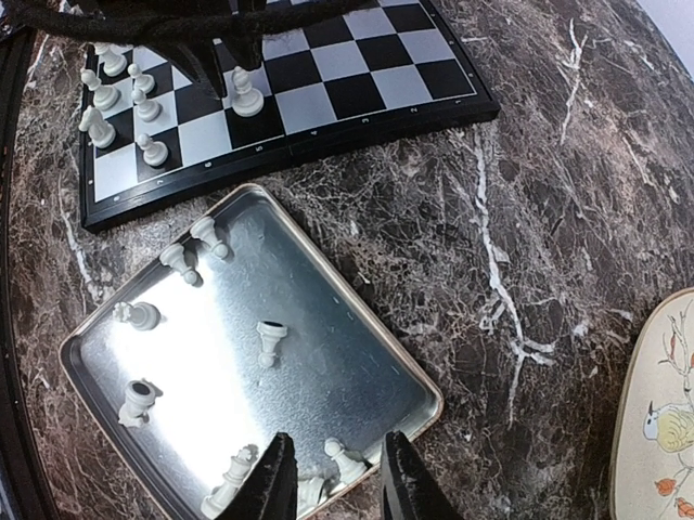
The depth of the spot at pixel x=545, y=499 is 7.0 inches.
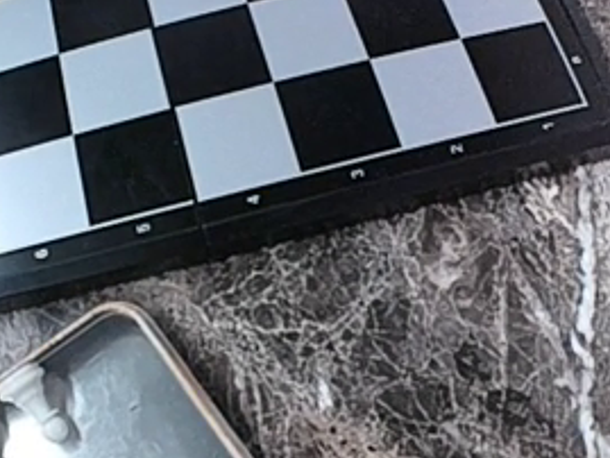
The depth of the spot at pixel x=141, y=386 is 8.8 inches.
